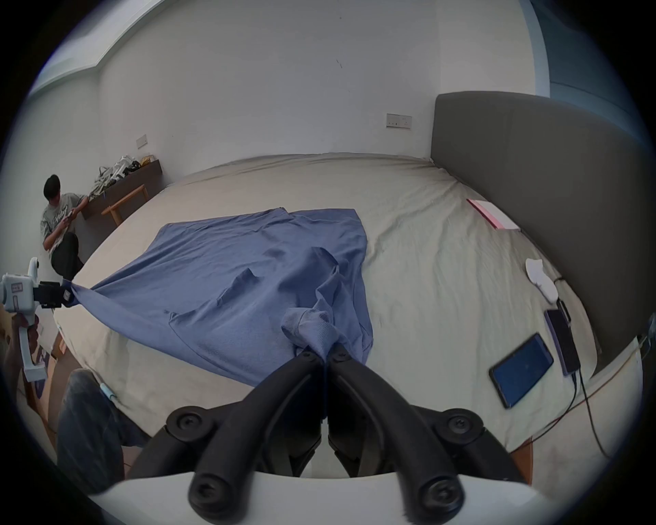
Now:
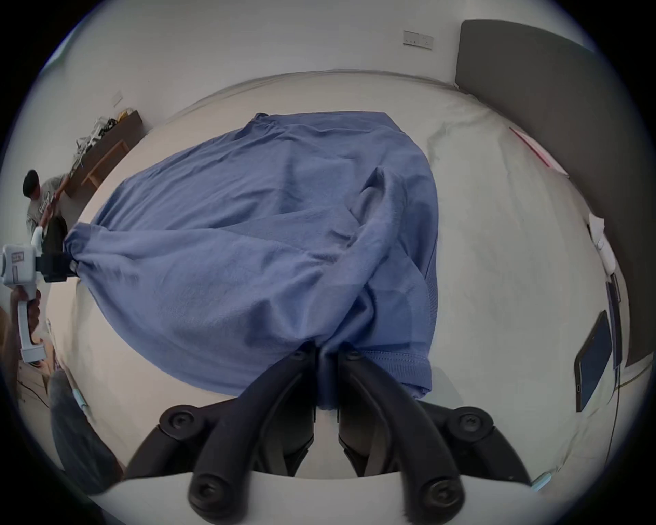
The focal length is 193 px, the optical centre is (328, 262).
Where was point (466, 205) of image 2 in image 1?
[391, 281]
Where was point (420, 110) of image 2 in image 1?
[384, 204]
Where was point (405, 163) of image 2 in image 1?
[356, 259]
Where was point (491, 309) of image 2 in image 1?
[395, 336]
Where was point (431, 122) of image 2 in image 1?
[388, 217]
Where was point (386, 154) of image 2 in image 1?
[347, 253]
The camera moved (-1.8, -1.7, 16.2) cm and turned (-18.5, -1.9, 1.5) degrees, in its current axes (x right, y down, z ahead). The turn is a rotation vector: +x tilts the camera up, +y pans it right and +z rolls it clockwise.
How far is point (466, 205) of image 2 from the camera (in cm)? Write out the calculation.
In image 1: (391, 281)
Lens distortion: too large to triangulate
Depth by eye ≈ 15.8 cm
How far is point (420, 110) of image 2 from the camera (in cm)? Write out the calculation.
In image 1: (384, 204)
Lens distortion: too large to triangulate
Depth by eye ≈ 30.0 cm
